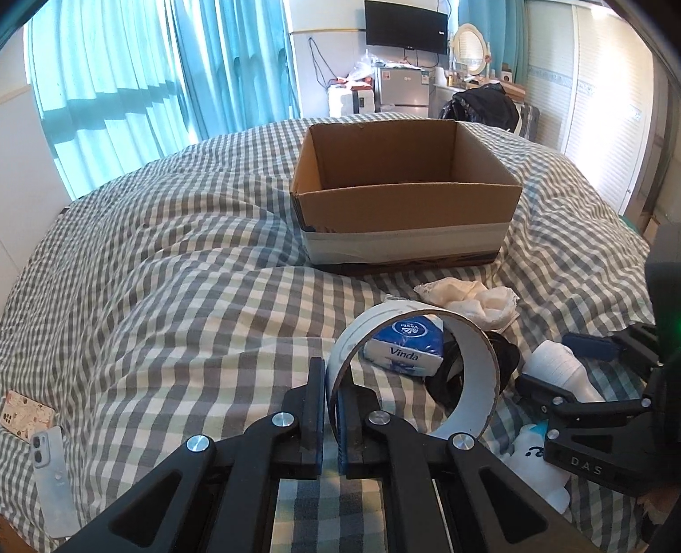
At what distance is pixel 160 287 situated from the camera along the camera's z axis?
20.0 centimetres

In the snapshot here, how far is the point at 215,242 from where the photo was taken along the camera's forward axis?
10.52 inches

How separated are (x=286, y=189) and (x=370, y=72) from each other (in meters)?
1.855

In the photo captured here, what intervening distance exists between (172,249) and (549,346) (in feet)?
1.166

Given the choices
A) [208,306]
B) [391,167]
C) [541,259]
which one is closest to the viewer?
[208,306]

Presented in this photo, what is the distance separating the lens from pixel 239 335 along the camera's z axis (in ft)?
0.499

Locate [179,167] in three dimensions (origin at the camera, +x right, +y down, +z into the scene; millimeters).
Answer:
(-356, -253, 502)

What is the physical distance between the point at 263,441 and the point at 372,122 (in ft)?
1.249

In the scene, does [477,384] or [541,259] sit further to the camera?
[541,259]

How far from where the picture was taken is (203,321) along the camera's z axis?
0.493ft

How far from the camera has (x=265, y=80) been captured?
178.2 cm

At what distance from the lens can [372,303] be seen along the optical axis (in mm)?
241

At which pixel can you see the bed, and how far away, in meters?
(181,312), 0.157 meters

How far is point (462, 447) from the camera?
59mm

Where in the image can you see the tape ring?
[414,370]

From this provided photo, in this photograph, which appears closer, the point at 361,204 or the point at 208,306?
the point at 208,306

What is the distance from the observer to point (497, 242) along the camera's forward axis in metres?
0.262

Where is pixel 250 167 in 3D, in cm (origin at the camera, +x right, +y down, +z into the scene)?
(-17.0, -21.2, 47.8)

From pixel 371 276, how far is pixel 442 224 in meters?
0.090
